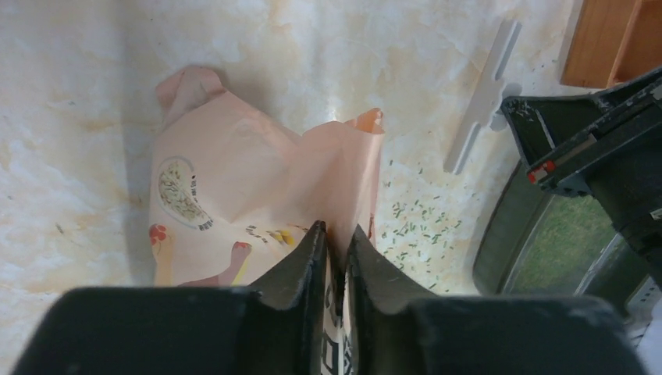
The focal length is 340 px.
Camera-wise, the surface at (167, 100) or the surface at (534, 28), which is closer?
surface at (167, 100)

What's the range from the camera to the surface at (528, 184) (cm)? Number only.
36.1

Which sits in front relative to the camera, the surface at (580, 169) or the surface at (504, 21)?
surface at (580, 169)

